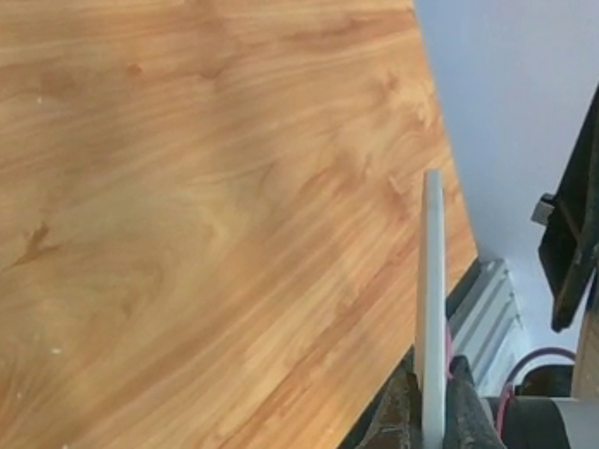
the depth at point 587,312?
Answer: 25.1 cm.
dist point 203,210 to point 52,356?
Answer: 12.6 cm.
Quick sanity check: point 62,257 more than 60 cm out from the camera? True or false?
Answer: False.
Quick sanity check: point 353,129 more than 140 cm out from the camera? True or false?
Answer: False.
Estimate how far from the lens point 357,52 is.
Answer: 61.8 cm.
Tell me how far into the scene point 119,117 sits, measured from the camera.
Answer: 38.5 cm.
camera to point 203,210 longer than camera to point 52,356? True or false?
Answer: True.
